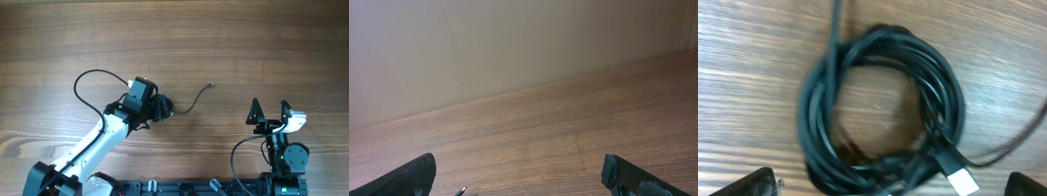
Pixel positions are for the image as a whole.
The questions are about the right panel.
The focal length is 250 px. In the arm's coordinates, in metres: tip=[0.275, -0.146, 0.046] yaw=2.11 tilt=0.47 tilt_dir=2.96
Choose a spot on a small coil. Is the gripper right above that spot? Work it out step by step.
Small coil: pixel (817, 101)
Where the gripper would land: (859, 138)
Gap right in the image ≈ -0.025 m
Gap up in the image ≈ 0.025 m
Image right, in the arm's axes = (cos(yaw), sin(yaw)) = (cos(2.11), sin(2.11)) = (-0.513, 0.858)
Image up, in the arm's axes = (-sin(yaw), cos(yaw)) = (-0.858, -0.513)
Move = gap right × image right + gap up × image up = -0.025 × (-0.513, 0.858) + 0.025 × (-0.858, -0.513) = (-0.009, -0.034) m
Target = tip + move = (0.275, -0.146) + (-0.009, -0.034) = (0.266, -0.180) m
Distance to move = √((-0.009)² + (-0.034)²) = 0.035 m
Lined up (within 0.02 m)? 0.035 ≥ 0.02, so no
